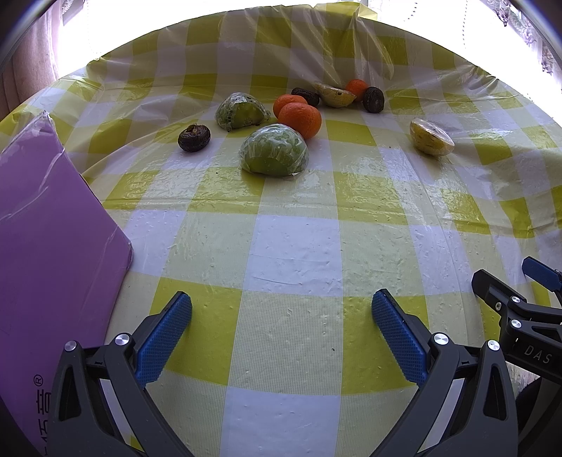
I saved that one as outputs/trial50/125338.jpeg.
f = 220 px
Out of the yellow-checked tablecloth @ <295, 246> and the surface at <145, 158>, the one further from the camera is the surface at <145, 158>.
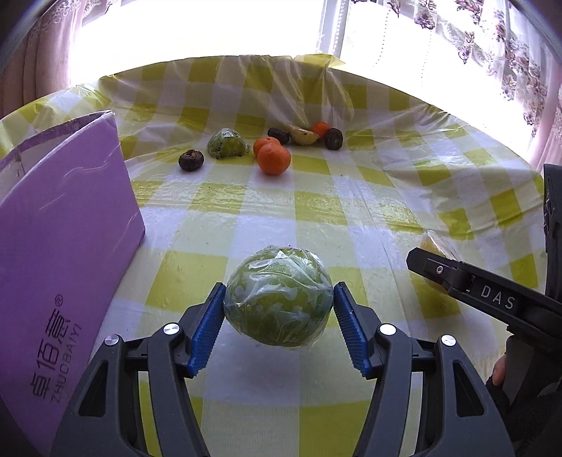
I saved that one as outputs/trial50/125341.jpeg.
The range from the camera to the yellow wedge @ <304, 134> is 34.6 cm.
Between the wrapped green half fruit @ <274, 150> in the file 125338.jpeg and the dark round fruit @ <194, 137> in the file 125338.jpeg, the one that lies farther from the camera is the dark round fruit.
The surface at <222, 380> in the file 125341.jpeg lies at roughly 10.6 cm from the camera.
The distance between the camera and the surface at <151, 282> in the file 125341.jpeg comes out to 14.7 cm.
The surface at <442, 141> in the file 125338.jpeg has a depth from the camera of 18.1 cm.
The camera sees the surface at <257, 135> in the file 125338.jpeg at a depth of 16.2 cm.
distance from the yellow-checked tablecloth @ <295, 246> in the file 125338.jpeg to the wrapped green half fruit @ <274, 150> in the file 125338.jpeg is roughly 7.6 cm
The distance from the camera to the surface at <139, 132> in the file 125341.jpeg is 28.2 cm.
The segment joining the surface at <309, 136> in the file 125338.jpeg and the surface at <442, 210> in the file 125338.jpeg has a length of 14.7 cm.
